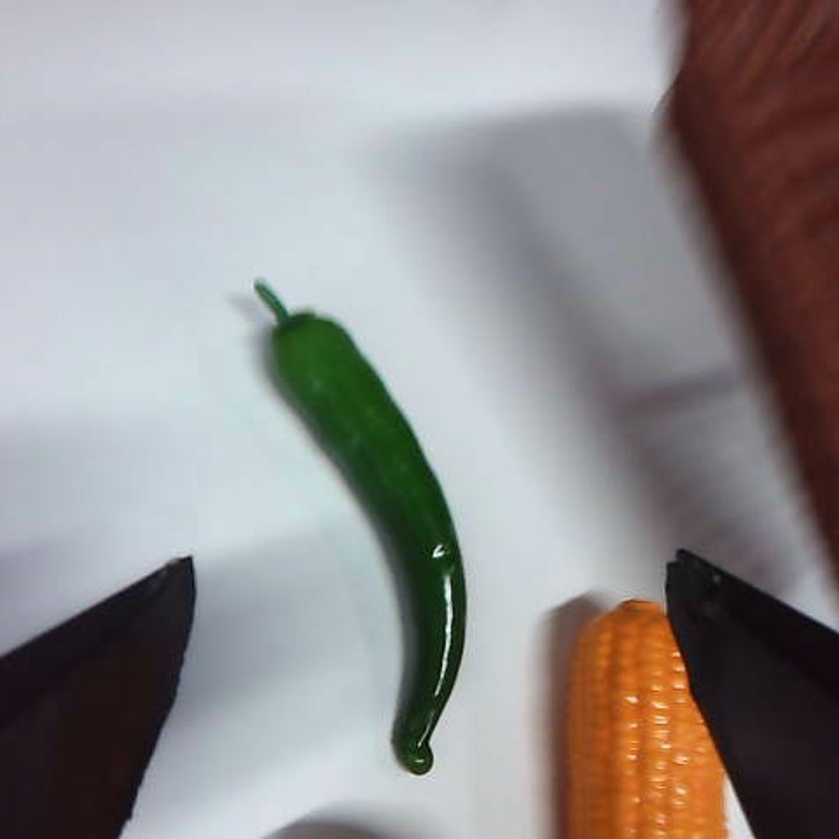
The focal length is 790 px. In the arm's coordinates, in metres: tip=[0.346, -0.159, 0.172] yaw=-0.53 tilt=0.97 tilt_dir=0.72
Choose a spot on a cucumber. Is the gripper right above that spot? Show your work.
Cucumber: pixel (378, 458)
Where the gripper would land: (238, 728)
Gap right in the picture ≈ 0.032 m
Gap up in the picture ≈ 0.090 m
Picture right, in the arm's axes = (cos(yaw), sin(yaw)) = (cos(-0.53), sin(-0.53)) = (0.863, -0.506)
Picture up, in the arm's axes = (-sin(yaw), cos(yaw)) = (0.506, 0.863)
Move = gap right · picture right + gap up · picture up = 0.032 · (0.863, -0.506) + 0.090 · (0.506, 0.863) = (0.073, 0.061) m
New position = tip + move = (0.346, -0.159) + (0.073, 0.061) = (0.419, -0.098) m
Distance to move = √(0.073² + 0.061²) = 0.095 m
Lined up (within 0.02 m)? 0.095 ≥ 0.02, so no
